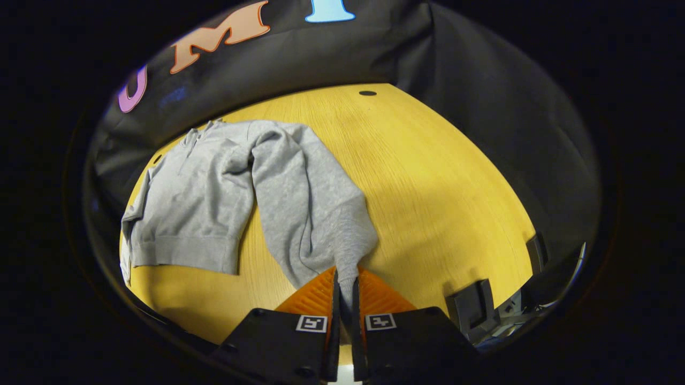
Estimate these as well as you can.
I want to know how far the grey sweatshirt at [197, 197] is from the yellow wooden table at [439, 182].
~40.1 centimeters.
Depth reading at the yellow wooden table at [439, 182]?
~22.4 centimeters.
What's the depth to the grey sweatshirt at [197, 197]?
~22.3 centimeters.
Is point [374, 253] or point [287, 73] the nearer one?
Point [374, 253].
